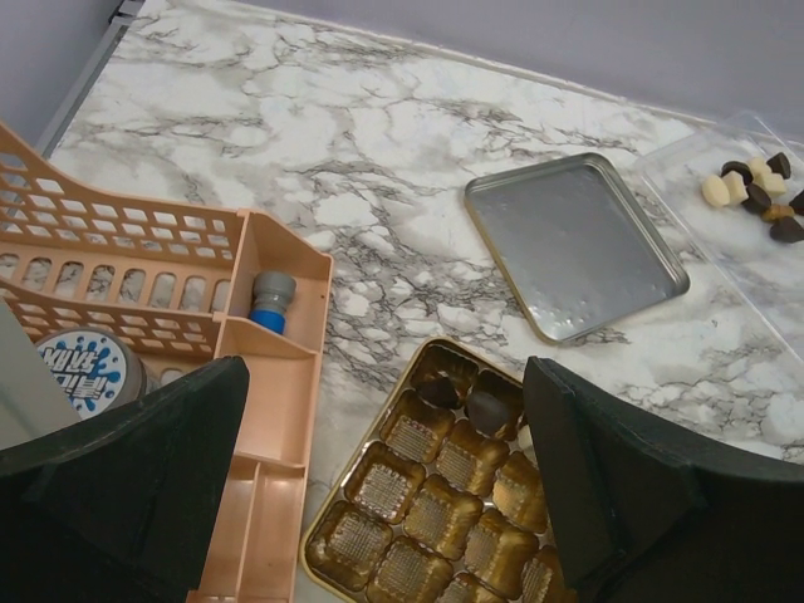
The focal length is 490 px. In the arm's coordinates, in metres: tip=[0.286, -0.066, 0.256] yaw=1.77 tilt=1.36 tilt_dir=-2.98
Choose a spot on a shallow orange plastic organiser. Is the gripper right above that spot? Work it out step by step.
Shallow orange plastic organiser: at (65, 229)
Spot straight below the gripper: (331, 483)
Gap right in the picture ≈ -0.215 m
Gap up in the picture ≈ 0.170 m
Picture right, in the arm's axes = (cos(yaw), sin(yaw)) = (cos(1.77), sin(1.77)) = (-0.198, 0.980)
Picture up, in the arm's axes = (-sin(yaw), cos(yaw)) = (-0.980, -0.198)
Move = gap right · picture right + gap up · picture up = -0.215 · (-0.198, 0.980) + 0.170 · (-0.980, -0.198) = (-0.124, -0.244) m
Goal = tip + move = (0.286, -0.066) + (-0.124, -0.244) = (0.162, -0.310) m
Distance to move = √((-0.124)² + (-0.244)²) = 0.274 m
Lined up (within 0.02 m)? 0.274 ≥ 0.02, so no
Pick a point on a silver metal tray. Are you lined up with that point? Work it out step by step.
Silver metal tray: at (579, 251)
Spot straight below the gripper: (331, 483)
Gap right in the picture ≈ 0.230 m
Gap up in the picture ≈ 0.225 m
Picture right, in the arm's axes = (cos(yaw), sin(yaw)) = (cos(1.77), sin(1.77)) = (-0.198, 0.980)
Picture up, in the arm's axes = (-sin(yaw), cos(yaw)) = (-0.980, -0.198)
Move = gap right · picture right + gap up · picture up = 0.230 · (-0.198, 0.980) + 0.225 · (-0.980, -0.198) = (-0.266, 0.181) m
Goal = tip + move = (0.286, -0.066) + (-0.266, 0.181) = (0.020, 0.115) m
Distance to move = √((-0.266)² + 0.181²) = 0.322 m
Lined up (within 0.02 m)? 0.322 ≥ 0.02, so no
